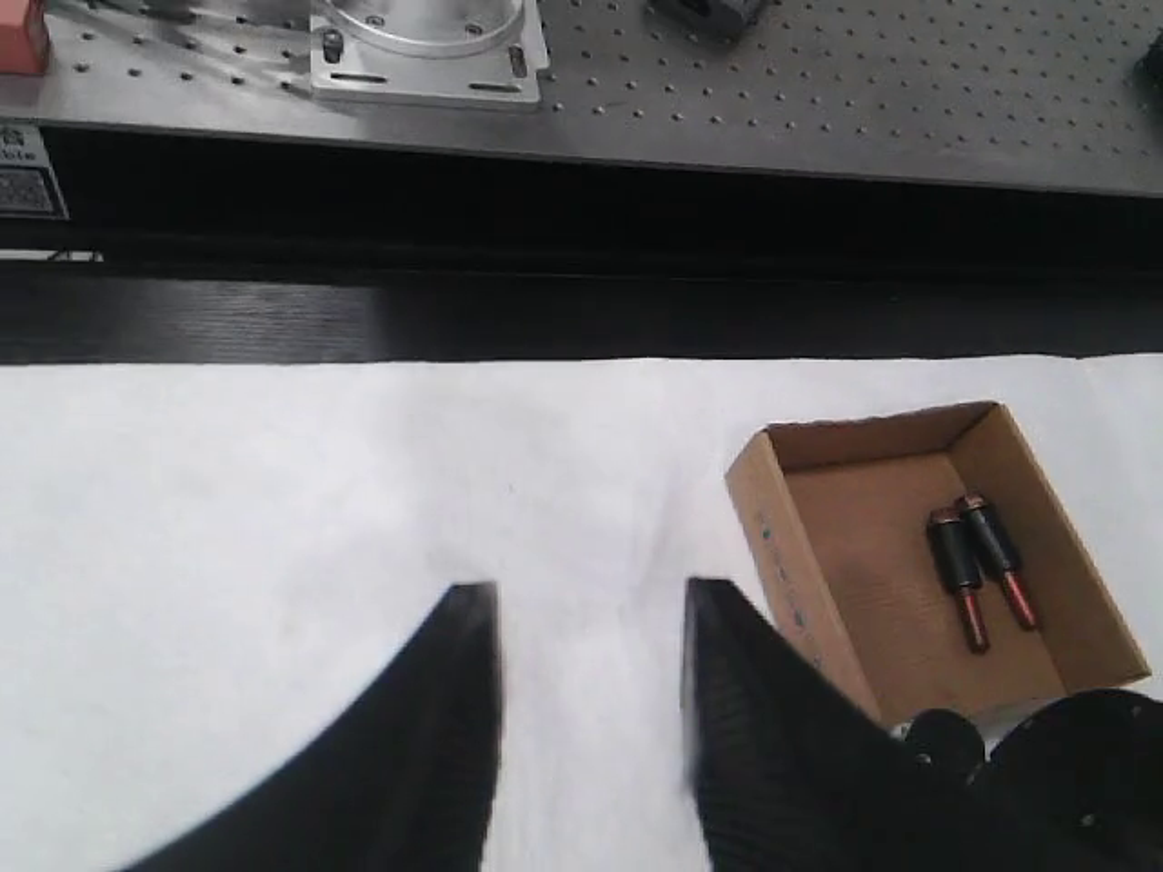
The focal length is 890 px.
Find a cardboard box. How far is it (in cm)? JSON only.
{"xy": [833, 498], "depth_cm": 48.3}
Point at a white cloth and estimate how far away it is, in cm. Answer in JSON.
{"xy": [228, 536], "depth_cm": 40.7}
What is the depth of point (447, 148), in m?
0.487
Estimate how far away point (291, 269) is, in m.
0.512
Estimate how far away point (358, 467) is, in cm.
43.7
